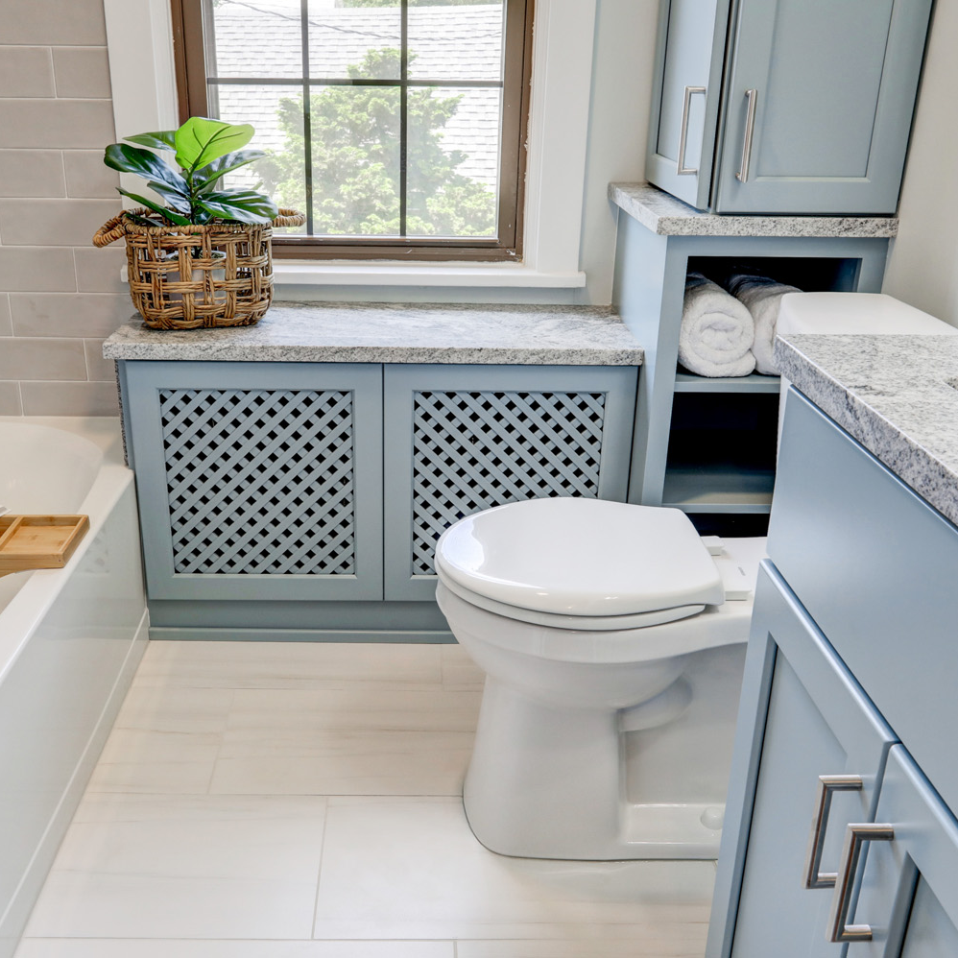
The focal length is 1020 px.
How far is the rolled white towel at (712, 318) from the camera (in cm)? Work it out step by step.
Opposite edges: (700, 273), (700, 375)
Real span ~ 19.5 cm
Span in pixels = 375 - 273 = 102 px
Depth = focal length * real span / span in pixels = 1020 * 19.5 / 102 = 195.0 cm
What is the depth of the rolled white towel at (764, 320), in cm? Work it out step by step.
Opposite edges: (765, 276), (765, 374)
Real span ~ 18.9 cm
Span in pixels = 374 - 276 = 98 px
Depth = focal length * real span / span in pixels = 1020 * 18.9 / 98 = 196.7 cm
